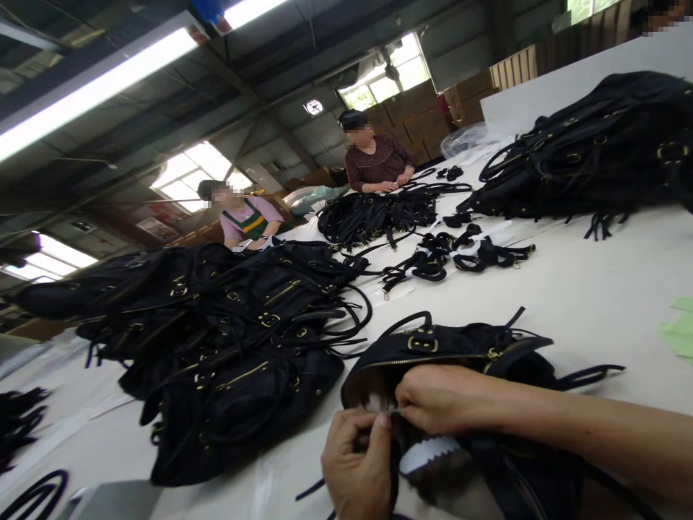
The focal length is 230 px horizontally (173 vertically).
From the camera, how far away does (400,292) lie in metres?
0.548

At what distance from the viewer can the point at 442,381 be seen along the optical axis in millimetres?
214

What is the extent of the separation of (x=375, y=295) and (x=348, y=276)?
0.123m

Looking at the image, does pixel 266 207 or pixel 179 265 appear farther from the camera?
pixel 266 207

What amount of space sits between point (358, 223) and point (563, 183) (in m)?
0.693

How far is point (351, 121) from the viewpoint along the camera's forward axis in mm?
1328

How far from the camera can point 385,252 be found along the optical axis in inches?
30.36

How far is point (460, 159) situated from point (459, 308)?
1.328m

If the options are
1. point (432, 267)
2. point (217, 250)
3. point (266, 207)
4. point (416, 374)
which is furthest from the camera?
point (266, 207)

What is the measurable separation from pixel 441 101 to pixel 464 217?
443.4 centimetres

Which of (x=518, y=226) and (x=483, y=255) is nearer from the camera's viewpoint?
(x=483, y=255)

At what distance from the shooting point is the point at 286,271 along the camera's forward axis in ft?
2.132

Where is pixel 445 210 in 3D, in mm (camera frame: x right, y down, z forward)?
(383, -256, 831)

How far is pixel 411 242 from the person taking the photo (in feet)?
2.476

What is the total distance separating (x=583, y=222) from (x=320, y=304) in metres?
0.672

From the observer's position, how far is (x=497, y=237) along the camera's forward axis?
54.4 centimetres

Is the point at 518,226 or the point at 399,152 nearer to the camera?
the point at 518,226

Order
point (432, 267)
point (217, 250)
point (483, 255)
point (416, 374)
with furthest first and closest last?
point (217, 250)
point (432, 267)
point (483, 255)
point (416, 374)

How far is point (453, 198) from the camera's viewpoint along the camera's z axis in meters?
0.921

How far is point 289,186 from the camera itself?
24.903ft

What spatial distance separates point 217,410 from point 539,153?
0.934m

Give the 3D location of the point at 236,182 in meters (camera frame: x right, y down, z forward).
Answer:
(-3.472, -3.299, 7.908)

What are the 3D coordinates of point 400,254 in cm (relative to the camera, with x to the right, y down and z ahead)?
(17.7, -2.4, 71.5)
